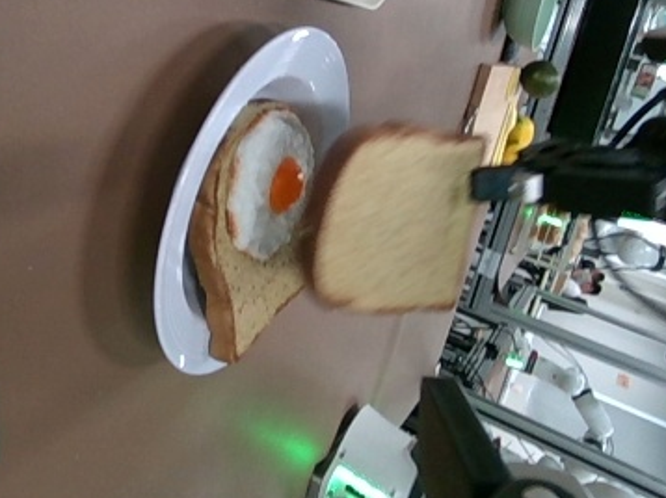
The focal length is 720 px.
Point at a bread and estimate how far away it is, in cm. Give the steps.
Position in the image: (389, 218)
Opposite edges: (373, 311), (404, 124)
Size in pixels = √((404 - 373)² + (311 - 124)²) = 190 px
Actual size ≈ 13.6 cm
Distance = focal length · actual size / size in pixels = 720 · 13.6 / 190 = 51.5 cm
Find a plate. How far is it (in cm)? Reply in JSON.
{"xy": [298, 71], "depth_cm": 43.2}
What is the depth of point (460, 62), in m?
0.901
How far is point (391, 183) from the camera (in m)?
0.482
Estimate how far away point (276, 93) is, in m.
0.440
